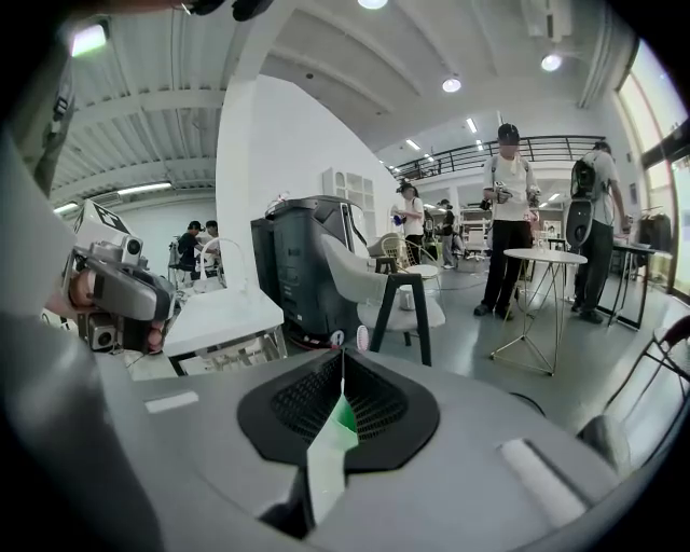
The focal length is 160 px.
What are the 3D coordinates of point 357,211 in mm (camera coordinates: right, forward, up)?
(90, 1200, 455)

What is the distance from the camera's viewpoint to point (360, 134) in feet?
16.328

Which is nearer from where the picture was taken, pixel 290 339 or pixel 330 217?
pixel 330 217

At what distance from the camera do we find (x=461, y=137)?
13.699ft

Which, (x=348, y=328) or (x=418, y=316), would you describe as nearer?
(x=418, y=316)

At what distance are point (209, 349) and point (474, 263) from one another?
15.483ft

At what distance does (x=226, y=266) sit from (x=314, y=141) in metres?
2.365

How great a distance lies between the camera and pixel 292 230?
0.998 m

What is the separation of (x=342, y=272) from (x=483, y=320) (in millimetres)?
1428

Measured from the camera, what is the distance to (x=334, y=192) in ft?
7.590

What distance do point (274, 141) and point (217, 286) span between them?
2.001m

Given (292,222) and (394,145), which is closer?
(292,222)

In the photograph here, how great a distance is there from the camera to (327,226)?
1010mm

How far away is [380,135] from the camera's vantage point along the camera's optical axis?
494.7cm

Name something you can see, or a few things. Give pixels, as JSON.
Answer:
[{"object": "green cup", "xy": [342, 414]}]

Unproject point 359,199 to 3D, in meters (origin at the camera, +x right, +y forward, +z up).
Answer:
(0.240, 2.679, 1.236)

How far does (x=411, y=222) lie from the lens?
201.7 cm

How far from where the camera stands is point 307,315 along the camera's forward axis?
41.11 inches
